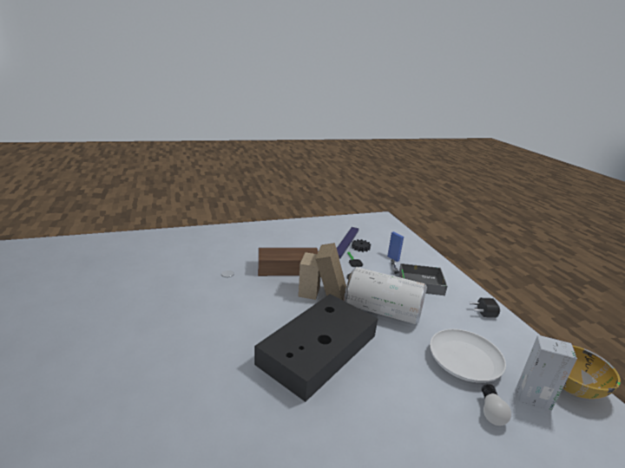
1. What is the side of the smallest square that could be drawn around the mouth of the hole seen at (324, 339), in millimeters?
roughly 20 millimeters
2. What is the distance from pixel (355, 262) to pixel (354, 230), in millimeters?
roughly 138 millimeters
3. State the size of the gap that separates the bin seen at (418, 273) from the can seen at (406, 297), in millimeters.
roughly 43 millimeters
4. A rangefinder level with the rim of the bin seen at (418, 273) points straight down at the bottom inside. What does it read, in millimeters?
roughly 20 millimeters
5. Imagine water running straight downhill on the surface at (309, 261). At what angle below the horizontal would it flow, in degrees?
roughly 2°
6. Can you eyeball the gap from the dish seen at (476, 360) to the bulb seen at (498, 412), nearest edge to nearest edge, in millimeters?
roughly 10 millimeters
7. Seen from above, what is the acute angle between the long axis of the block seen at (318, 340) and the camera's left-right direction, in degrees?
roughly 51°
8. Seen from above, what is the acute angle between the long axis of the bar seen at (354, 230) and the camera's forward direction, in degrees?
roughly 19°
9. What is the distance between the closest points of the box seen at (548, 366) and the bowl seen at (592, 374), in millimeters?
roughly 7 millimeters
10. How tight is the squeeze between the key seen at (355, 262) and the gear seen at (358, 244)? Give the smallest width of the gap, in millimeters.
roughly 18 millimeters
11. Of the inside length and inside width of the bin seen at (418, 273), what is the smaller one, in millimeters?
roughly 62 millimeters
